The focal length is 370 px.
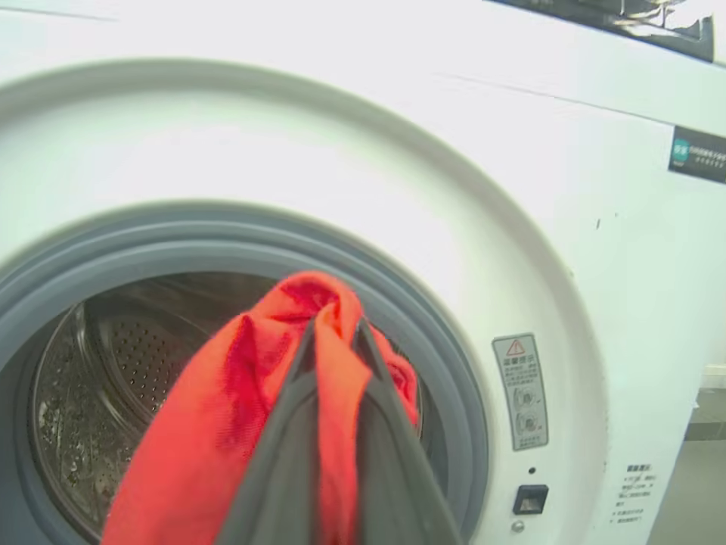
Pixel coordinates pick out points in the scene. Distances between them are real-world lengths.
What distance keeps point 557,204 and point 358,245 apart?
97 millimetres

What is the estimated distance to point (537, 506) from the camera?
23.4cm

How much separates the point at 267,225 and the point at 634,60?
0.179 metres

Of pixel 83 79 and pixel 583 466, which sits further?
pixel 583 466

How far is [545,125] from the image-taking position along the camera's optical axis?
6.78 inches

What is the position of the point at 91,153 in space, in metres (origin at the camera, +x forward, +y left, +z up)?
(0.157, 0.122, 0.054)

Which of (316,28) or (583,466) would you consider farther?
(583,466)

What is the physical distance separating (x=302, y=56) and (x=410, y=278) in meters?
0.113

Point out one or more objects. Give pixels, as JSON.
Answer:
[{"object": "garment", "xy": [209, 432]}, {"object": "drum", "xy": [102, 356]}]

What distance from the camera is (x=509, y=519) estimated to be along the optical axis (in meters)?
0.234

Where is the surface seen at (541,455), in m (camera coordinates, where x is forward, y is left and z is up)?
(0.228, -0.111, -0.114)

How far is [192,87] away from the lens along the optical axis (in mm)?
158

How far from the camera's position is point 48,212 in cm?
15.8

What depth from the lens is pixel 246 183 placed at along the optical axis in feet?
0.571

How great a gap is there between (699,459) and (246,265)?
163.8cm

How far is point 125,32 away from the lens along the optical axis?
149 millimetres

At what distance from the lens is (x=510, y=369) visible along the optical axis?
21.3 centimetres
